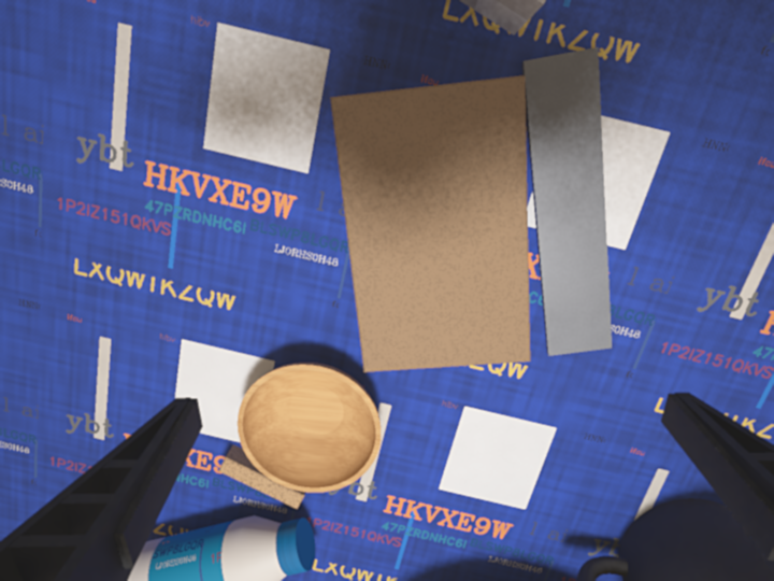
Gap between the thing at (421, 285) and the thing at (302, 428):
1.7 cm
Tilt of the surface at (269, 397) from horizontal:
39°
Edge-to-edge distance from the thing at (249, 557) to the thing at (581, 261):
18.2 cm
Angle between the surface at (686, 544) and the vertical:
4°
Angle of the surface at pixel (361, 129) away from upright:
90°
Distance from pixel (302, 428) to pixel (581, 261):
19.0 cm
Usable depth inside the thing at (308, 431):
2.2 cm
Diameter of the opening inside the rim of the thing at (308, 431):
7.6 cm
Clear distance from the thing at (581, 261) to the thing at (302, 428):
10.1 cm
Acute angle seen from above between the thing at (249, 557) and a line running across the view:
18°
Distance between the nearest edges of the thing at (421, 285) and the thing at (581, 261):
0.8 cm
